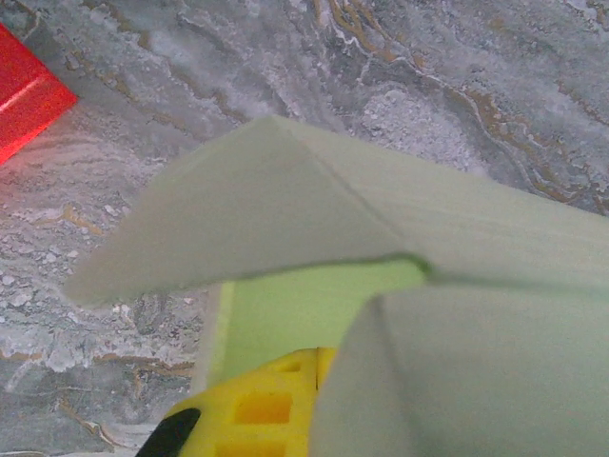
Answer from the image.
Question: What's the along-axis gap between the gripper tips and the red block? In cm, please.
Answer: approx. 4 cm

Question: Sideways, where's the red block compared to the fingertips? In cm, please.
Answer: 8 cm to the left

Question: How far above or below the gripper's pointing line does the red block sit in the in-hand camera? In cm, please.
Answer: 6 cm up

